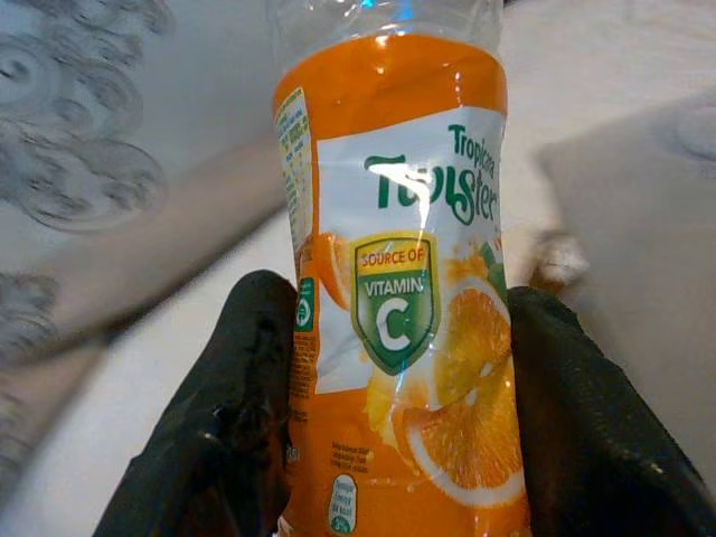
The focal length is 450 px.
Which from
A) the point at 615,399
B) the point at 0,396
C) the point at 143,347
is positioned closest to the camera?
the point at 615,399

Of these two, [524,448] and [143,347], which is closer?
[524,448]

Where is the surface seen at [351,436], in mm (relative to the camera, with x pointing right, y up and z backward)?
(-1, -27, -70)

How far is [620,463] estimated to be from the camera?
0.057m

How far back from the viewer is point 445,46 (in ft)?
0.252

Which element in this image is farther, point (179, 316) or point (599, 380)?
point (179, 316)

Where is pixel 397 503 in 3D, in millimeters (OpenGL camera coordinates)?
(6, -35, -66)

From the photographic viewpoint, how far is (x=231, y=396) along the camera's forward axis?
0.062 metres

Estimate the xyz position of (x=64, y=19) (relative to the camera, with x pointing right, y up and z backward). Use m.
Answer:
(-0.210, 0.174, -0.324)

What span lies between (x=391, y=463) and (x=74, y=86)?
1.246ft

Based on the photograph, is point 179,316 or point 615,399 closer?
point 615,399

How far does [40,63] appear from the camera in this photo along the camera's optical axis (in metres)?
0.319

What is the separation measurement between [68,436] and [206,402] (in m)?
0.314

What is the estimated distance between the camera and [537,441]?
0.073 m

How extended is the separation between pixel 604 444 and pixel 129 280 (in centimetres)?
37.3

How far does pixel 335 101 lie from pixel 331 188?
15 millimetres

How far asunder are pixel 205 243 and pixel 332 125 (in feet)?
1.136

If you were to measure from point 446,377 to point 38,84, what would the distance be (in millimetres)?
376

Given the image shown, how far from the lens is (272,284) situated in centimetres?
8.6

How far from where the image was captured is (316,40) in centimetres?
8.3

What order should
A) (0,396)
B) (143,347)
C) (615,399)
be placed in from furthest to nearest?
(143,347), (0,396), (615,399)

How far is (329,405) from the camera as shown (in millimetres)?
72

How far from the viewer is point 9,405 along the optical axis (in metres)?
0.295
